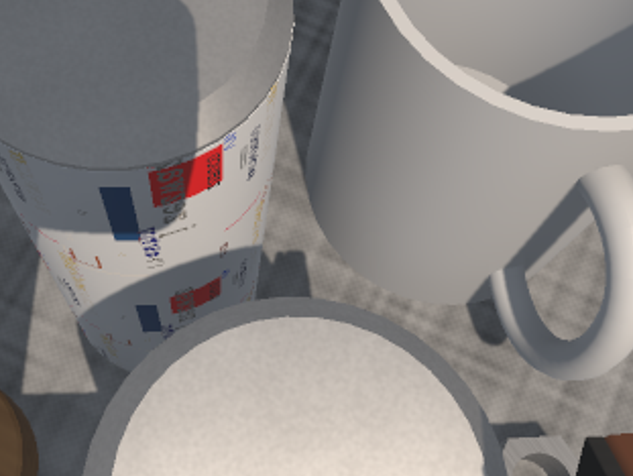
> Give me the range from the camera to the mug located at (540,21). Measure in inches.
9.8 inches
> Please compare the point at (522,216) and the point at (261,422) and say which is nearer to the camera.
the point at (261,422)
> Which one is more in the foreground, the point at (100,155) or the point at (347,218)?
the point at (100,155)
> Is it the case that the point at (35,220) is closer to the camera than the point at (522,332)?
yes
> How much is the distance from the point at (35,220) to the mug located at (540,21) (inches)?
6.7 inches
